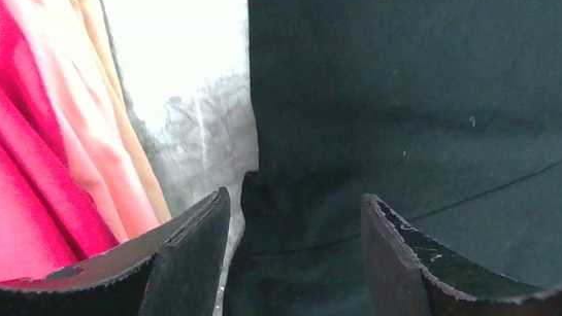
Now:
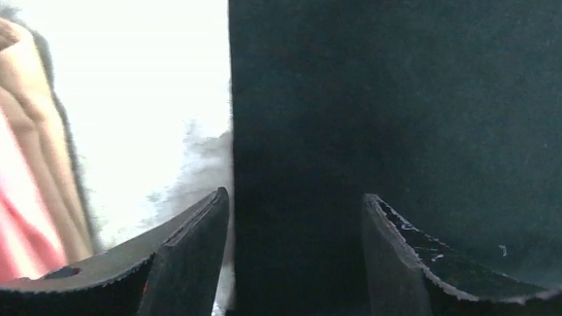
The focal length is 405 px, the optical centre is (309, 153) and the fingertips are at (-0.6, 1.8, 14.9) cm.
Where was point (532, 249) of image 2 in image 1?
[495, 121]
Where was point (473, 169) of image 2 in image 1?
[448, 55]
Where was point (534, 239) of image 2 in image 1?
[496, 113]
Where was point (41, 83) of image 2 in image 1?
out of view
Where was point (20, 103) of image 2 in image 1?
out of view
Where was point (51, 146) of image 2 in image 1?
[92, 24]
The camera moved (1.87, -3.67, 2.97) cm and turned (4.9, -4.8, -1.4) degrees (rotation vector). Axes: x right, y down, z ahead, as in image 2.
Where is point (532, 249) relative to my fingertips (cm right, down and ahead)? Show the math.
Same point in image 1: (495, 121)
Lens distortion: small
With the camera's turn undone = (495, 121) rotated by (-4.9, 4.8, 1.4) degrees = (538, 160)
Parallax in y = 160 - 249 = -89 px
Pixels from centre = 160 - 153 = 7 px
Depth = (focal length * move down - pixels from centre * move ahead) / parallax = (405 * (-3.67) - 7 * 2.97) / (-89) = (-1486.35 - 20.79) / (-89) = -1507.14 / (-89) = 16.9 cm
Right of the camera ~ 9.4 cm
Down from the camera ~ 4.1 cm
From the fingertips = (right, down, depth) - fingertips = (9.4, 4.1, 16.9) - (-0.6, 1.8, 14.9) = (10.0, 2.3, 2.0) cm
Between the fingers? no
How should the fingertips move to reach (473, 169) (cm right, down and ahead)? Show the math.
Same point in image 1: (448, 55)
Lens distortion: small
With the camera's turn undone = (448, 55) rotated by (-4.9, 4.8, 1.4) degrees = (486, 92)
Parallax in y = 92 - 169 = -77 px
Pixels from centre = 92 - 153 = -61 px
Depth = (focal length * move down - pixels from centre * move ahead) / parallax = (405 * (-3.67) - (-61) * 2.97) / (-77) = (-1486.35 - (-181.17)) / (-77) = -1305.18 / (-77) = 17.0 cm
Right of the camera = (x - centre x) * depth / focal length = (473 - 309) * 17.0 / 405 = 6.9 cm
Down from the camera = (y - centre y) * depth / focal length = (169 - 153) * 17.0 / 405 = 0.7 cm
From the fingertips = (right, down, depth) - fingertips = (6.9, 0.7, 17.0) - (-0.6, 1.8, 14.9) = (7.5, -1.1, 2.1) cm
Between the fingers? no
